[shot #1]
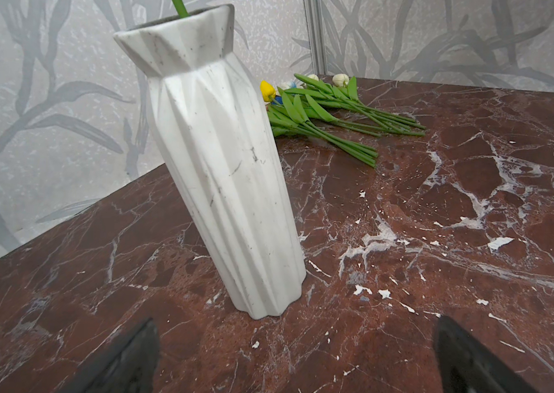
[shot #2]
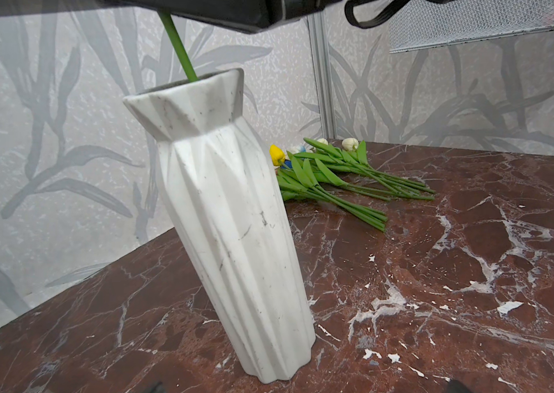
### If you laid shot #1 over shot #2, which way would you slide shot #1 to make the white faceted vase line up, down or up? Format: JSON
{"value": "down"}

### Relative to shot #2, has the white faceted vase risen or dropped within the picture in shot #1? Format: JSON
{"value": "risen"}

